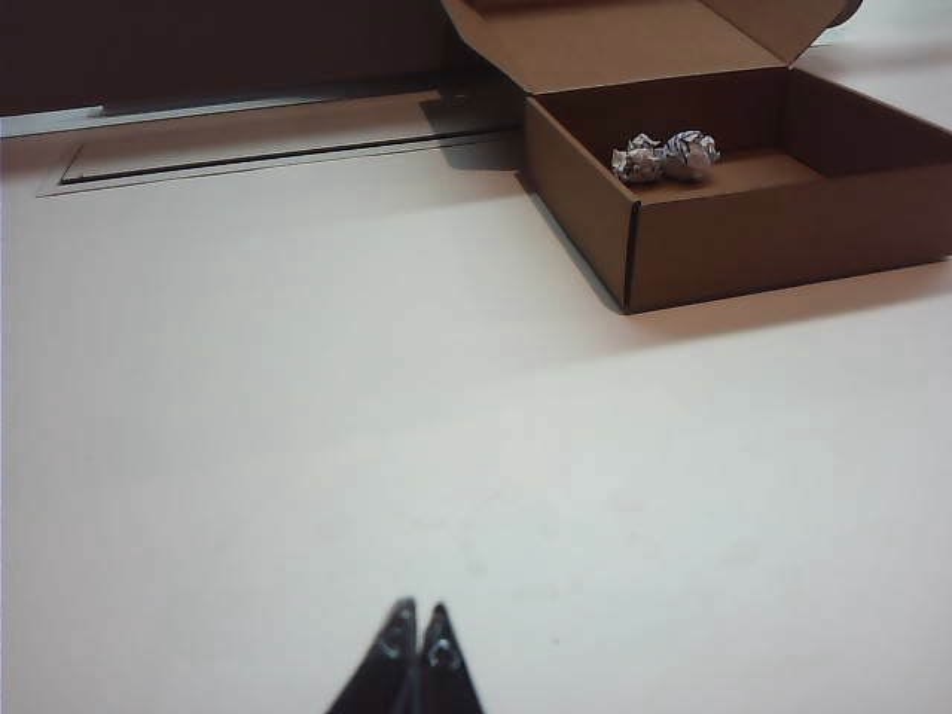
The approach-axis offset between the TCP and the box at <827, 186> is 28 centimetres.
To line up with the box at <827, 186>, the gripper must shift right.
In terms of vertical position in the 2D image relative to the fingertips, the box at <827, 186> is further up.
